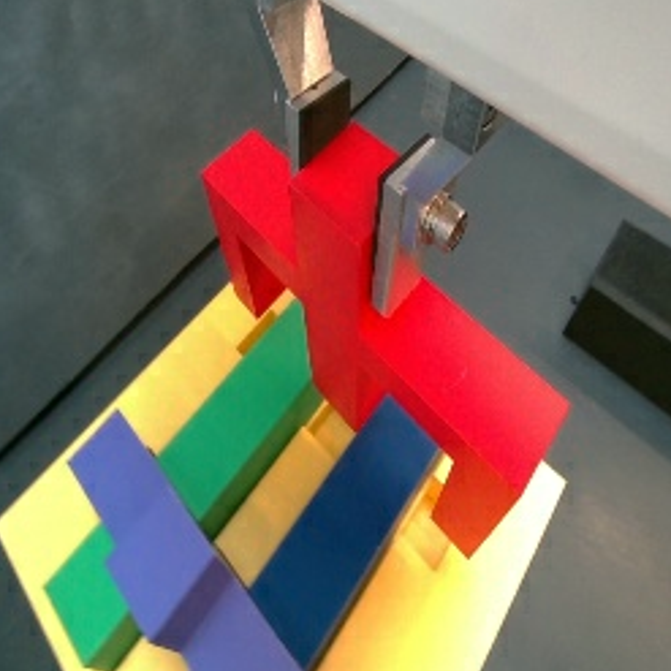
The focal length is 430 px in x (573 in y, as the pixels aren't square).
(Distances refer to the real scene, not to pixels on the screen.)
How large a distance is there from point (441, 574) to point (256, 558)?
98 mm

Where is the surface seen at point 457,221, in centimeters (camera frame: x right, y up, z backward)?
(3.3, 2.3, -11.5)

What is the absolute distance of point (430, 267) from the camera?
1.255ft

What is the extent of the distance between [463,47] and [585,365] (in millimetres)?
326

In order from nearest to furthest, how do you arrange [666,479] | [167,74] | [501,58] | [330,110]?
[501,58] → [330,110] → [666,479] → [167,74]

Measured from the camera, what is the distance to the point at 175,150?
1.191 feet

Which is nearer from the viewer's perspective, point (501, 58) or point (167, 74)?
point (501, 58)

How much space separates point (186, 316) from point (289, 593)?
0.728 feet

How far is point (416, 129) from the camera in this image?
464 mm

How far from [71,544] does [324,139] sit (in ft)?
0.70

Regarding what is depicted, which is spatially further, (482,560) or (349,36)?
(349,36)

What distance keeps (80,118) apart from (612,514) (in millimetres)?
443

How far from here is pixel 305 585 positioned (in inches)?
7.70

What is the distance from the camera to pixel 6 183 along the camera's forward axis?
0.976 ft

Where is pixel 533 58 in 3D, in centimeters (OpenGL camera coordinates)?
(2.9, 3.0, -6.2)

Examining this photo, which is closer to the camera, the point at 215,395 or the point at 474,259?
the point at 215,395

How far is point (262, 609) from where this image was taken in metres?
0.19

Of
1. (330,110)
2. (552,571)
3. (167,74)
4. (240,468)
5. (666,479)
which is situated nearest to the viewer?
(330,110)

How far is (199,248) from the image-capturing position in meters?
0.38

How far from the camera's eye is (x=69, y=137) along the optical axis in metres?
0.32

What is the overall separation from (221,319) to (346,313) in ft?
0.53

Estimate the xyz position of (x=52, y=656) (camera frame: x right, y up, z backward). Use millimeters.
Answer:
(-173, -147, -254)

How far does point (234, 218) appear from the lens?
7.47 inches
